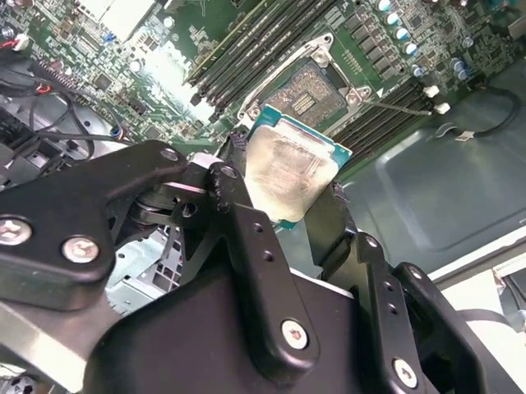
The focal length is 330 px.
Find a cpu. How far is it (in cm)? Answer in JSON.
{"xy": [288, 168], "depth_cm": 14.5}
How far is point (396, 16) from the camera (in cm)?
24.0
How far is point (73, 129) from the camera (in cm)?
30.0
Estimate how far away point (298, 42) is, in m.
0.257
